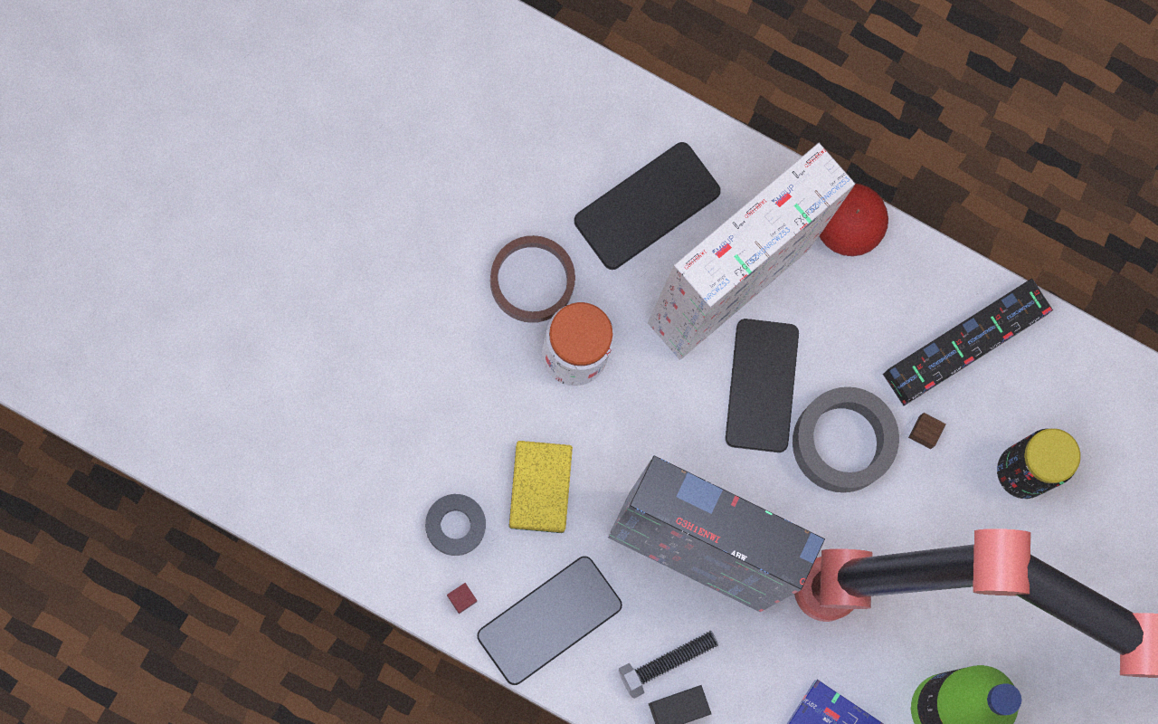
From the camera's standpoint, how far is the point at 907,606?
281.6 centimetres

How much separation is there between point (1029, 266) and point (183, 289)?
4.120 ft

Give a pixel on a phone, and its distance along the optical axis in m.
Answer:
(647, 205), 2.864 m

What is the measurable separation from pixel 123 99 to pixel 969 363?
0.967 meters

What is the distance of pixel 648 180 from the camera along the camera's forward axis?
9.411ft

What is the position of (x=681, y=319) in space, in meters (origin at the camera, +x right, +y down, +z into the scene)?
(0.106, -0.044, 2.683)

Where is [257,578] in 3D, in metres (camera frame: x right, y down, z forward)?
(-0.420, 0.283, 3.409)

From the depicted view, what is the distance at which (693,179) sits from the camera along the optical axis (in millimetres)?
2871

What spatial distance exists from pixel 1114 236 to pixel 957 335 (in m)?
0.797

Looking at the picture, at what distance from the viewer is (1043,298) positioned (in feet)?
9.321

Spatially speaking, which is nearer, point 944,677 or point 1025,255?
point 944,677

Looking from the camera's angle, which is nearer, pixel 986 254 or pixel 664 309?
pixel 664 309

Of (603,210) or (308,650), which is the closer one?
(603,210)

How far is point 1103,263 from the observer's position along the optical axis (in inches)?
139.34

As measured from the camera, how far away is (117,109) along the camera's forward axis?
285.7 centimetres

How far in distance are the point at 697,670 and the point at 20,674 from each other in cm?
103.1

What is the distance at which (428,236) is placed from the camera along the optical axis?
2.853 m

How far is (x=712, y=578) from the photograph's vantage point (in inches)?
107.25
